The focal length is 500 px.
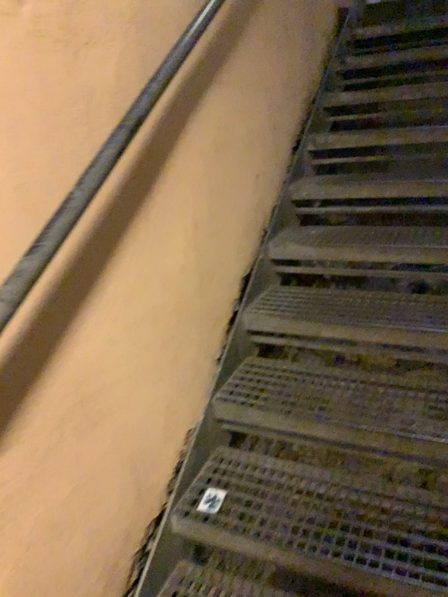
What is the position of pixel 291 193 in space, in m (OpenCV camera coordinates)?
(0.29, -0.41, 2.08)

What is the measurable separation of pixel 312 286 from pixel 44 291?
1.15 meters

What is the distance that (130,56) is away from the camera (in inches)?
46.8

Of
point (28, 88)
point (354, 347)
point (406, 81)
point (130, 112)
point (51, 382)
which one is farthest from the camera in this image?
point (406, 81)

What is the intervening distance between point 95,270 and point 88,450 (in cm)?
39

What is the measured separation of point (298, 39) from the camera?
7.70ft

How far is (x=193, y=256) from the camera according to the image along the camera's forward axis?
4.90ft

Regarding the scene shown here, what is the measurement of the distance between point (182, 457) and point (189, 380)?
0.73 ft

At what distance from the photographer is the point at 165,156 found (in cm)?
133

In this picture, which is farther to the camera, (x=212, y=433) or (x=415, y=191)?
(x=415, y=191)

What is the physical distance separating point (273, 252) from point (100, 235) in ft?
2.83

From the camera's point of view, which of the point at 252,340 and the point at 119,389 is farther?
the point at 252,340

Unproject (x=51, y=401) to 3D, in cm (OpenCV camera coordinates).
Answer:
(-34, 21, 98)

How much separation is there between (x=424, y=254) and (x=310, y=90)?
128cm

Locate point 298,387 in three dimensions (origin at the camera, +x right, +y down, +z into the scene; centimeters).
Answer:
(24, 30, 157)

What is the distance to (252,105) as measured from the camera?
1870mm

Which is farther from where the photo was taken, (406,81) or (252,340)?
(406,81)

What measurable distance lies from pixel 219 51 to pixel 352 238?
80 cm

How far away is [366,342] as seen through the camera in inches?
60.4

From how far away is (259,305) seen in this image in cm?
173

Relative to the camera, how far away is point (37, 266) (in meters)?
0.84

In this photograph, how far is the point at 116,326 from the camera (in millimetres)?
1151

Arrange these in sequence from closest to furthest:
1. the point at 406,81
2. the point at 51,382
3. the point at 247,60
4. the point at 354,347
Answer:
the point at 51,382 → the point at 354,347 → the point at 247,60 → the point at 406,81
